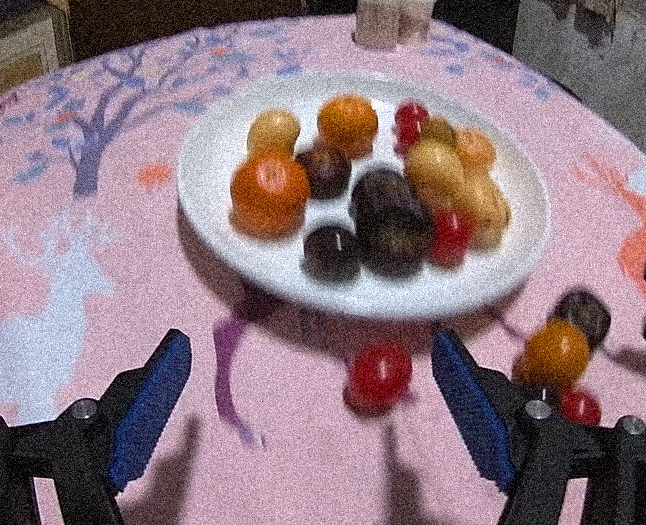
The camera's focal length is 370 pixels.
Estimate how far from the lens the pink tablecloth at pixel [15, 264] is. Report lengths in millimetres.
Estimated at 194 millimeters.

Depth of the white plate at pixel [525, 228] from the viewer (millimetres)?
I'd estimate 217 millimeters.

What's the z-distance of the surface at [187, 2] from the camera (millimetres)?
The camera is 964 millimeters from the surface at [187, 2].

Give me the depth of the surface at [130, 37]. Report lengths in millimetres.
Looks like 963 millimeters.

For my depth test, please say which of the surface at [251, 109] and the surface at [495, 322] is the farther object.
I think the surface at [251, 109].

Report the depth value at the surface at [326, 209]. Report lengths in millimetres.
Around 237 millimeters.

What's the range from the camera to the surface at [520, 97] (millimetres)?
About 397 millimeters.

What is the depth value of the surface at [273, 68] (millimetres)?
About 404 millimeters from the camera.

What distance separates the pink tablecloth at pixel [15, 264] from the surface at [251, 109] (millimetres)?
About 224 millimeters, straight-line.

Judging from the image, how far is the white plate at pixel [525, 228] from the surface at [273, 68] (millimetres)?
345 millimeters or so.

